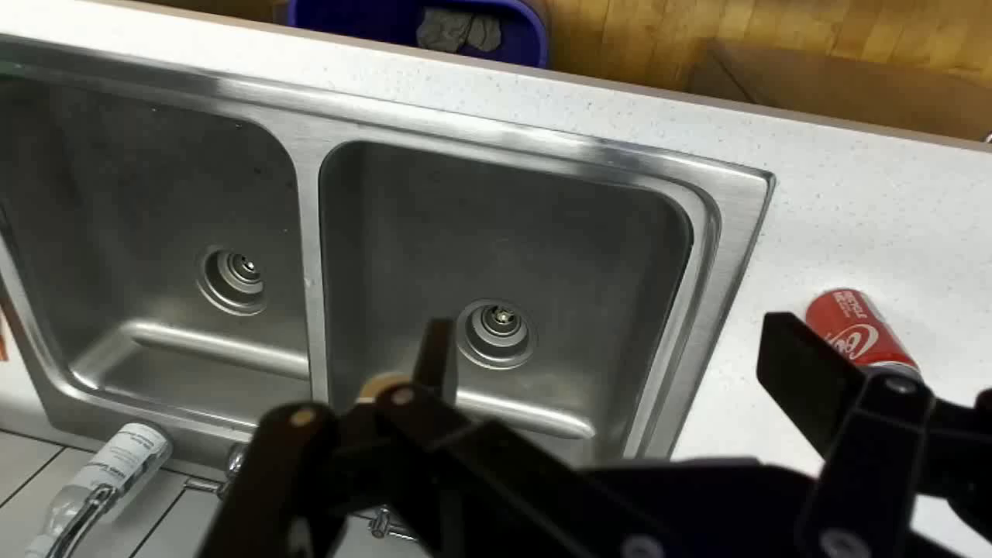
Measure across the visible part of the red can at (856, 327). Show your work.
Physical size ~ 8.3 cm
Opposite edges: (819, 295), (898, 363)
Size in pixels = sqrt((898 - 819)**2 + (363 - 295)**2) = 104 px
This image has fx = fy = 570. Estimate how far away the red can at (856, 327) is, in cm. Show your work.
Depth = focal length * physical size / size in pixels = 570 * 8.3 / 104 = 45.5 cm
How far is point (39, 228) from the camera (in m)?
0.72
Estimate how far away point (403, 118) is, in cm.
50.4
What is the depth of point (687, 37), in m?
1.18
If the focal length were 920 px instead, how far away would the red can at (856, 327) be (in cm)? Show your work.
Depth = focal length * physical size / size in pixels = 920 * 8.3 / 104 = 73.4 cm
